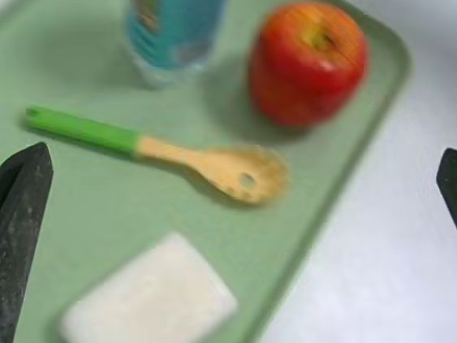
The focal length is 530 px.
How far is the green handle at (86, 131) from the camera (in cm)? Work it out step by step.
Physical size ≈ 7.4 cm
Opposite edges: (26, 115), (135, 144)
Size in the image = sqrt((135 - 26)^2 + (144 - 115)^2) = 113 px
Distance = focal length * physical size / size in the image = 530 * 7.4 / 113 = 34.7 cm
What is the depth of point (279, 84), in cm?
32.5
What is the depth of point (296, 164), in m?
0.363
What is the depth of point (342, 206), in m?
0.358
